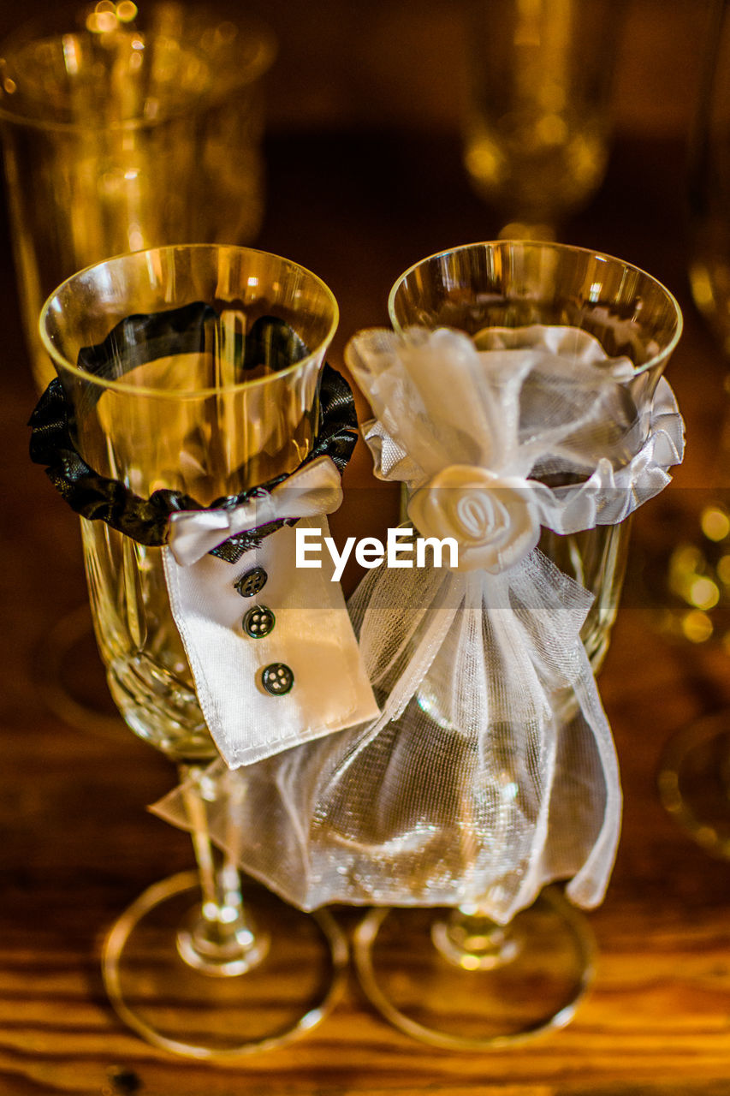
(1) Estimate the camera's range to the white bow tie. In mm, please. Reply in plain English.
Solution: Looks like 383 mm.
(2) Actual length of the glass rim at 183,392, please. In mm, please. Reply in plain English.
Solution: 61 mm or so.
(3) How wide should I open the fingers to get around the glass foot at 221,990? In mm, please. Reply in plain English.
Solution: About 64 mm.
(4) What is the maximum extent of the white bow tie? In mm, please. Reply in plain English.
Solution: It comes to about 38 mm.
